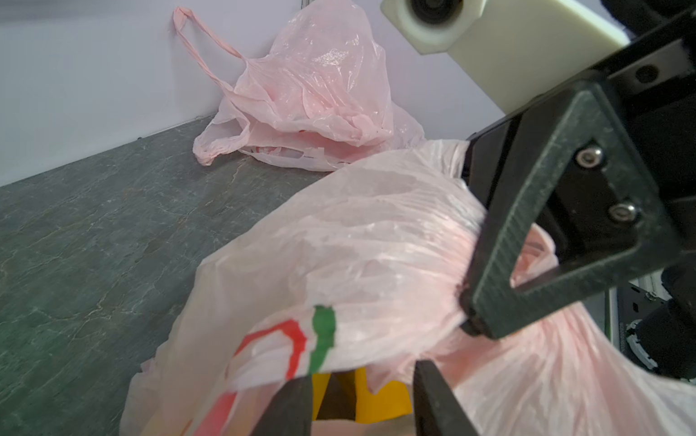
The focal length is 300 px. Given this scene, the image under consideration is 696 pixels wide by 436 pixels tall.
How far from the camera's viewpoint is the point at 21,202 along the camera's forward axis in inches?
15.31

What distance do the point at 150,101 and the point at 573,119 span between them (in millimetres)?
623

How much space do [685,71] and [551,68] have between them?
34 mm

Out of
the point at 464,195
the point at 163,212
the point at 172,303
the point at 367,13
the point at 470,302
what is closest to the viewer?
the point at 470,302

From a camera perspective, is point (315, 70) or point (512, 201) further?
point (315, 70)

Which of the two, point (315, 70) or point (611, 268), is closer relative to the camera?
point (611, 268)

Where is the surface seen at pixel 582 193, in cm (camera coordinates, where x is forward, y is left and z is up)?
(9.0, -7.1, 0.7)

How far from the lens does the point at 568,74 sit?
102 millimetres

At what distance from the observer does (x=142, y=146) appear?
49.9 cm

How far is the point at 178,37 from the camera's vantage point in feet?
1.714

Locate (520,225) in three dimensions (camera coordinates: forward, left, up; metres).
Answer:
(0.081, -0.047, -0.002)

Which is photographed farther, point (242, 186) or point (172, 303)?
point (242, 186)

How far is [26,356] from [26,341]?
0.016 meters

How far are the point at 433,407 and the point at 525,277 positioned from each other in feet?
0.141

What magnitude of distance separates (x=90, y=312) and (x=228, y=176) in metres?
0.231

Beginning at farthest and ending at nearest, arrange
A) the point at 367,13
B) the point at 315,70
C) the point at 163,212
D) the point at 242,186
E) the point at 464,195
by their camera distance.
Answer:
the point at 367,13 > the point at 315,70 > the point at 242,186 > the point at 163,212 > the point at 464,195

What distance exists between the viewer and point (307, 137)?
19.14 inches

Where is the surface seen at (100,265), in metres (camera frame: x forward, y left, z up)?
(0.341, 0.268, -0.048)

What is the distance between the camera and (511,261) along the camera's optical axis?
0.080m

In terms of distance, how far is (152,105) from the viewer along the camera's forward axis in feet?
1.755

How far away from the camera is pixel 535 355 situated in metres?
0.087

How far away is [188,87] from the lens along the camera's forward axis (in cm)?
57.3

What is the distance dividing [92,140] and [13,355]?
33.1 centimetres
